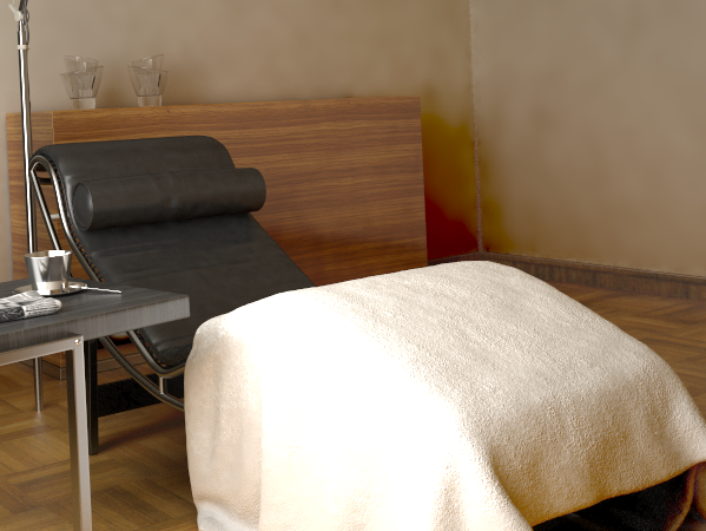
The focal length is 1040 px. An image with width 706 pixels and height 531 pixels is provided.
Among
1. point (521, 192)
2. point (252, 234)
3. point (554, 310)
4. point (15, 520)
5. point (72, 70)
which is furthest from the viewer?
point (521, 192)

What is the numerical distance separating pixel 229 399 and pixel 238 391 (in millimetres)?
40

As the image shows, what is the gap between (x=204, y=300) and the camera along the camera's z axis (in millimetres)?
2687

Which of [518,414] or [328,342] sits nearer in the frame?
[518,414]

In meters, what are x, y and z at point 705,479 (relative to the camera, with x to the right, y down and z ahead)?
(0.65, 0.39, 2.06)

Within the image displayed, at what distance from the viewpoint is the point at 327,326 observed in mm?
1934

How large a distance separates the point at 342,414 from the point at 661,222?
299cm

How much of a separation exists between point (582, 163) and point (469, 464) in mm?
3312

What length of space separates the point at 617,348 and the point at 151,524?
3.41ft

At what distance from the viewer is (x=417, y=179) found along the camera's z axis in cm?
445

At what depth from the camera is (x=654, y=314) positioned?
13.8ft

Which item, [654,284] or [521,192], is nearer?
[654,284]

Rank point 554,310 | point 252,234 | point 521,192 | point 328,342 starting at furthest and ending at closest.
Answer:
1. point 521,192
2. point 252,234
3. point 554,310
4. point 328,342

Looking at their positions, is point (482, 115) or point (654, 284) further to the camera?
point (482, 115)

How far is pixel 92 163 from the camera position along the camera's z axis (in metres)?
2.86

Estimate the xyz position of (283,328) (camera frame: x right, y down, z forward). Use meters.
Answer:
(-0.13, 0.12, 2.01)

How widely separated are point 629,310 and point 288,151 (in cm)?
151

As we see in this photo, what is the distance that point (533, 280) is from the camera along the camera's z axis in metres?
2.26

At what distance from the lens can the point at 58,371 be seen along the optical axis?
3.51 m

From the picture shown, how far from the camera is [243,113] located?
3852mm

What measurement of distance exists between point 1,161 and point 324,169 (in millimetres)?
1239

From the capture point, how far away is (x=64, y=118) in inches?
134

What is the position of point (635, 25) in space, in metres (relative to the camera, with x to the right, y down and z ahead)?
(1.22, -1.03, 4.47)
